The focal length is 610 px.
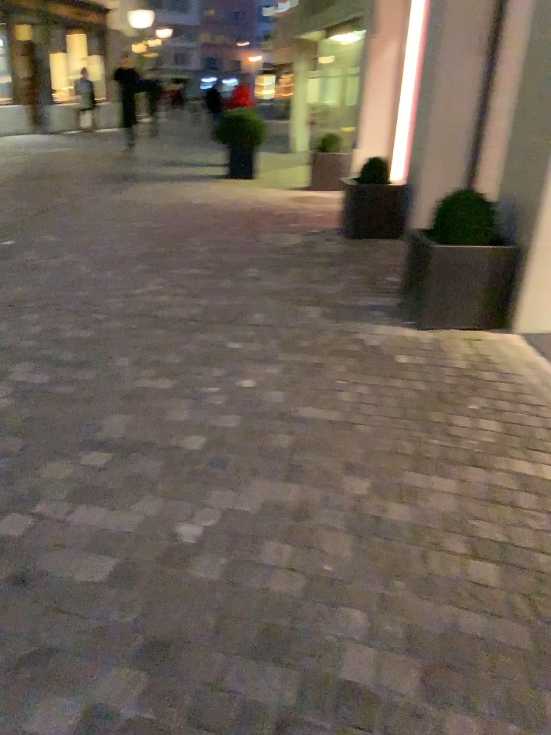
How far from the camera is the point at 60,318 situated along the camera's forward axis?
3.55 meters

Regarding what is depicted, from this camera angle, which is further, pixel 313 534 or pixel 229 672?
pixel 313 534

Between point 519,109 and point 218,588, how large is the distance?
3.06 meters

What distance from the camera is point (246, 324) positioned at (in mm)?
3598

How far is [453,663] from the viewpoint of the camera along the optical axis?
1.49 metres

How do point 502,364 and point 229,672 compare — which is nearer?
point 229,672

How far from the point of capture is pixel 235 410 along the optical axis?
259 centimetres

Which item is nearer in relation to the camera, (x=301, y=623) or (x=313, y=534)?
(x=301, y=623)

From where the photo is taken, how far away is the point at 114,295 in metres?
3.98

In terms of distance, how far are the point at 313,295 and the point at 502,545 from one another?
2.50 metres

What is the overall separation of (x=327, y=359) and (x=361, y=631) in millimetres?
1765

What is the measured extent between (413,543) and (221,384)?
1.24 m

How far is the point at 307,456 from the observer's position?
2289 millimetres

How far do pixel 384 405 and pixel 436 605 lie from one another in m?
1.16

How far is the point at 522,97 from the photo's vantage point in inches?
132

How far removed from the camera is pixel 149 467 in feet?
7.10

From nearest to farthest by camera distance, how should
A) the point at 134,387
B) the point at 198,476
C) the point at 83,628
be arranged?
the point at 83,628
the point at 198,476
the point at 134,387

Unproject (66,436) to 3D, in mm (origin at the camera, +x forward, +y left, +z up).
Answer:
(2336, 799, -295)

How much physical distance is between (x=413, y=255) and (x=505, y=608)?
241 centimetres

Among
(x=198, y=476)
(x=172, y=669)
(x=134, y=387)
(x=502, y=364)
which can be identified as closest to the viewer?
(x=172, y=669)

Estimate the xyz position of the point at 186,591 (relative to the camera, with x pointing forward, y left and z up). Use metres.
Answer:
(1.63, 0.24, -0.62)

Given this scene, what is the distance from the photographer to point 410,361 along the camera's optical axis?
3188mm

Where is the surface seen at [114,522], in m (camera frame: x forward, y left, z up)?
(1.88, 0.49, -0.50)
